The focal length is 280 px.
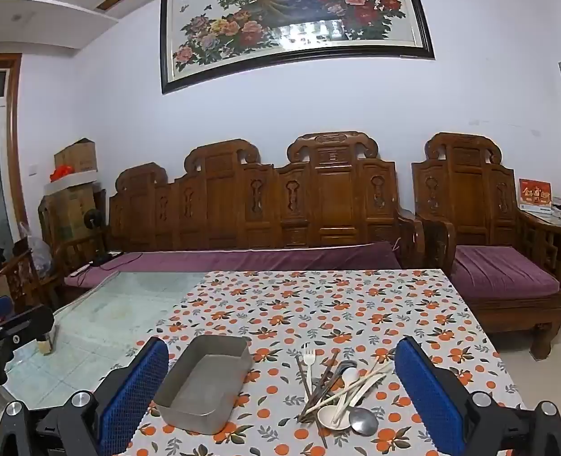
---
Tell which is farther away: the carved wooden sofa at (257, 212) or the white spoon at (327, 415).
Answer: The carved wooden sofa.
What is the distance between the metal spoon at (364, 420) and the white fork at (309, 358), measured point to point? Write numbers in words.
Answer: Nineteen centimetres.
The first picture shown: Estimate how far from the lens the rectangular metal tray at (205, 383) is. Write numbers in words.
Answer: Forty-six centimetres.
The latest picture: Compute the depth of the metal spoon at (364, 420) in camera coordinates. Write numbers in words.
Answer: Thirty-three centimetres.
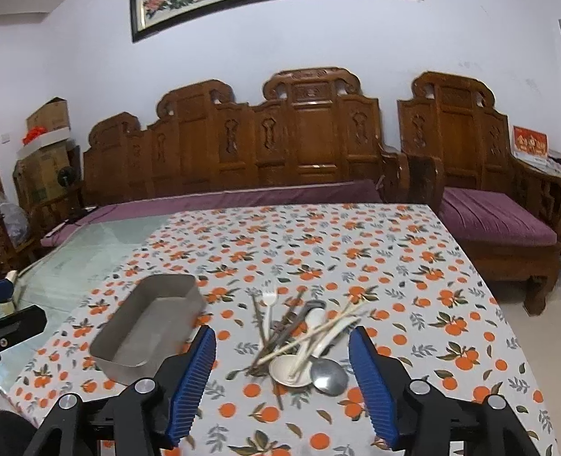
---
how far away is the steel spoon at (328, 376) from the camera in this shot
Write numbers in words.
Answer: Twenty-nine centimetres.
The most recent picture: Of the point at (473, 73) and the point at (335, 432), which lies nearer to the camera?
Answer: The point at (335, 432).
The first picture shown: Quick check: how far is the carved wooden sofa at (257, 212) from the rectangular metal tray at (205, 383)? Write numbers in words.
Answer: One hundred twenty-eight centimetres.
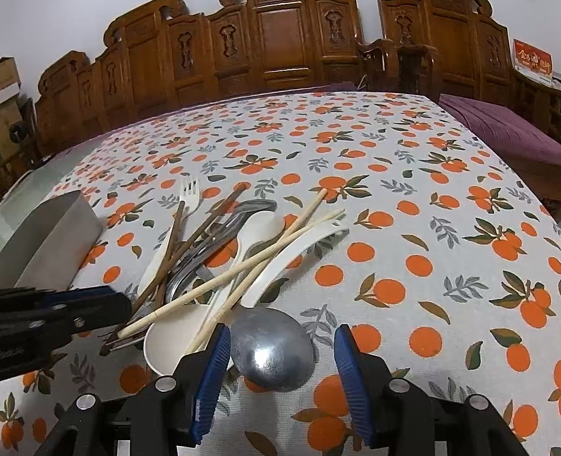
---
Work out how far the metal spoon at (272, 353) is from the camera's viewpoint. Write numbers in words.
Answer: Thirteen centimetres.
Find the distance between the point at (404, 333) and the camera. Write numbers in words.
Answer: Fifteen centimetres.
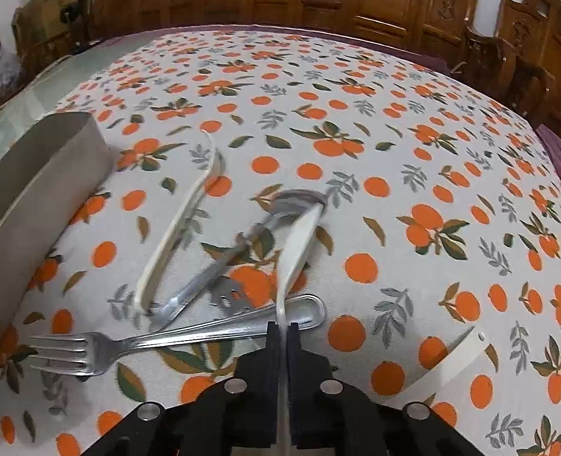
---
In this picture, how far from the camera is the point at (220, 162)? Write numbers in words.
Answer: Twenty-two centimetres.
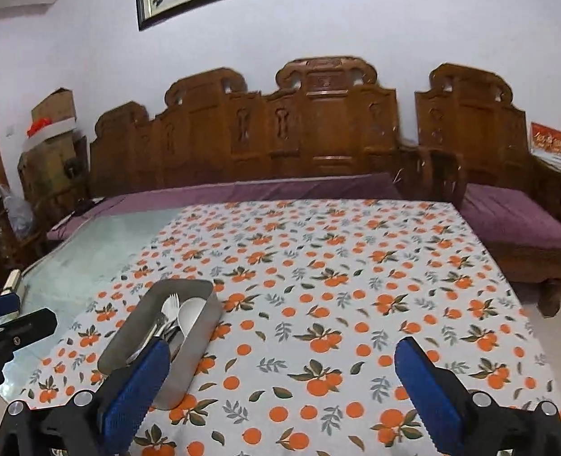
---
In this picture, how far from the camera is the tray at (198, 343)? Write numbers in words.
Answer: Thirty-four centimetres.
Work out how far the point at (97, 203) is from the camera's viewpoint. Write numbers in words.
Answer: One hundred sixty-six centimetres.
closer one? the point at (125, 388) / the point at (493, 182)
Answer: The point at (125, 388).
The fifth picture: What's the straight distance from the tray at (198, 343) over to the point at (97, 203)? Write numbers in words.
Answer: One hundred eighty centimetres.
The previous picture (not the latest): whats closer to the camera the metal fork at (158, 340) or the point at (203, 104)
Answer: The metal fork at (158, 340).
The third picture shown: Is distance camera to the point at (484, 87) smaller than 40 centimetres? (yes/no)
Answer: No.
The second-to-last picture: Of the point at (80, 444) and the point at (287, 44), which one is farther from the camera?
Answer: The point at (287, 44).
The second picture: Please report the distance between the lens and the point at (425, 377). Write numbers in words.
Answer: Twenty-eight centimetres.
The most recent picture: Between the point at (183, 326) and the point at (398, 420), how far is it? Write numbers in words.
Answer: Thirty-two centimetres.
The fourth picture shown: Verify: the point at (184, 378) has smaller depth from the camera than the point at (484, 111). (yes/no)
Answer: Yes.
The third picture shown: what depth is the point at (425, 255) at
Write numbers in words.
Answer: Nineteen centimetres.
